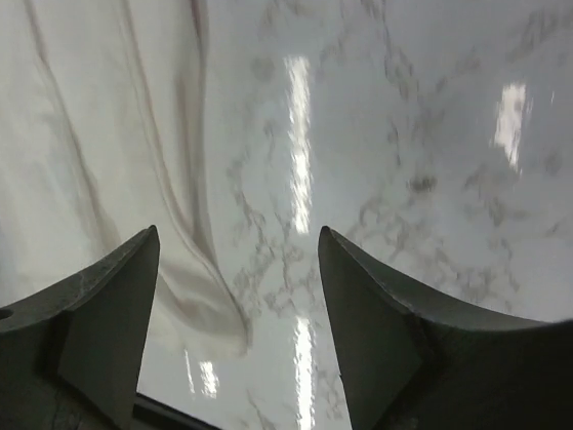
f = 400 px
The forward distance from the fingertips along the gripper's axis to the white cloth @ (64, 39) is 16.3 cm.
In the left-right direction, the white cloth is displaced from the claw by 11.5 cm to the left.
